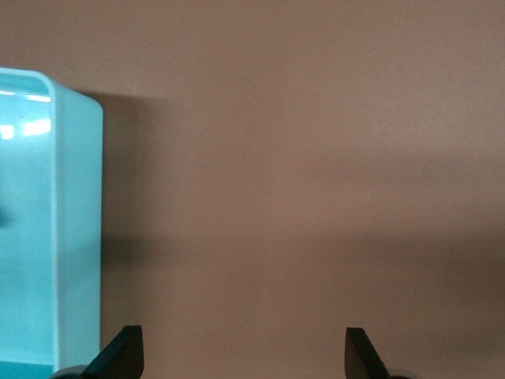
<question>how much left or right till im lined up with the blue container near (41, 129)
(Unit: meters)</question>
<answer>Left by 0.212 m.</answer>
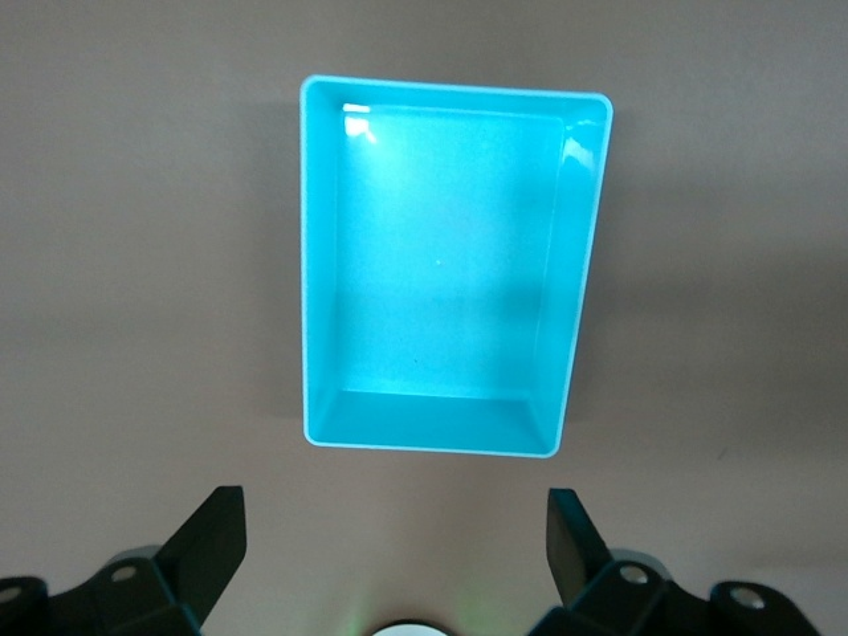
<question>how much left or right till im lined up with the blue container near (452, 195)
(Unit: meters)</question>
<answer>Right by 0.034 m.</answer>
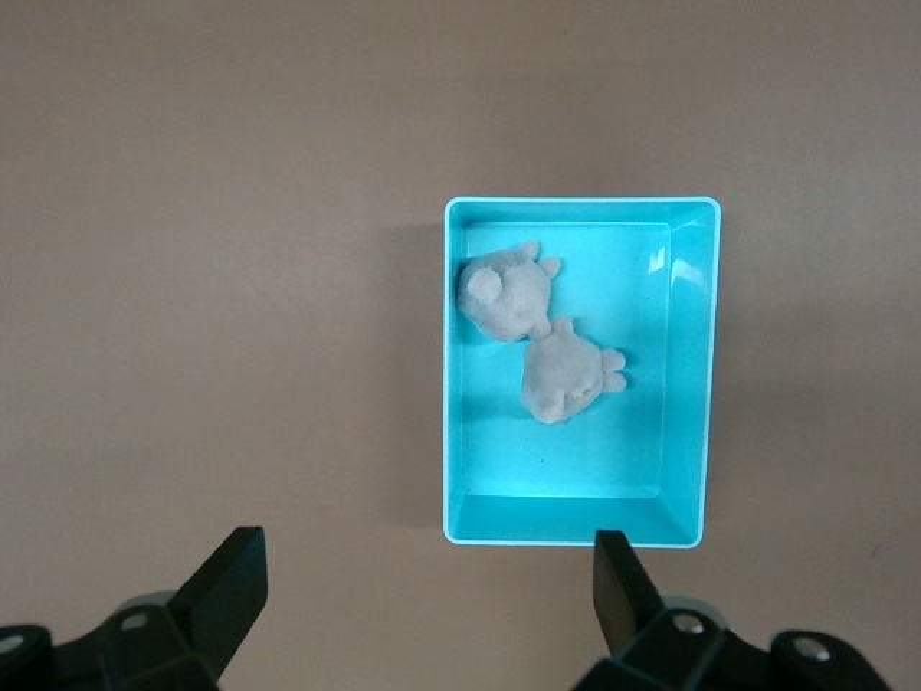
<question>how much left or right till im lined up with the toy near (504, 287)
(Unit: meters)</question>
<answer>Right by 0.047 m.</answer>
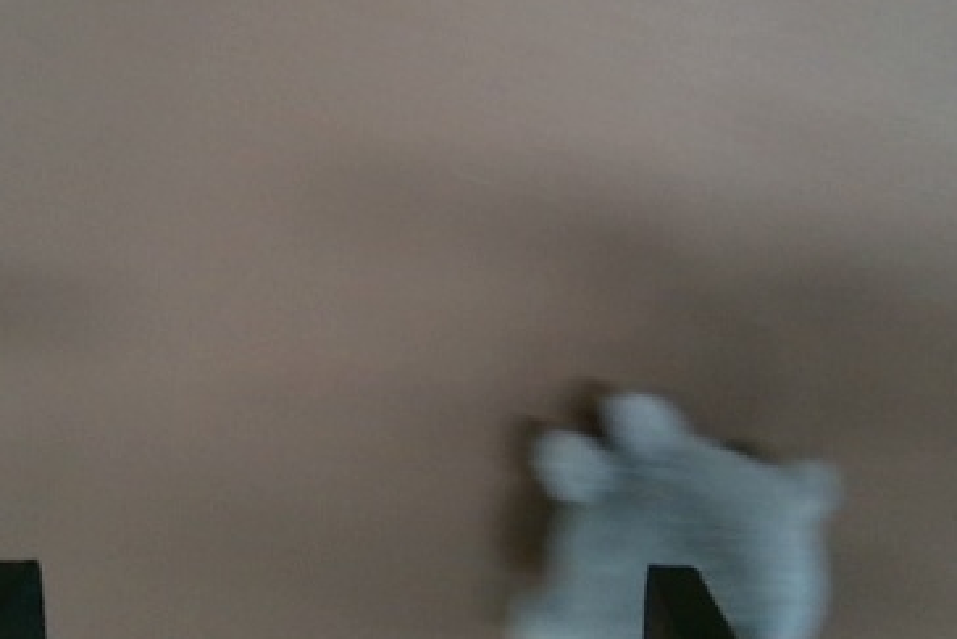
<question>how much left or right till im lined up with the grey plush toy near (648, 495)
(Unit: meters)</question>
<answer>Right by 0.092 m.</answer>
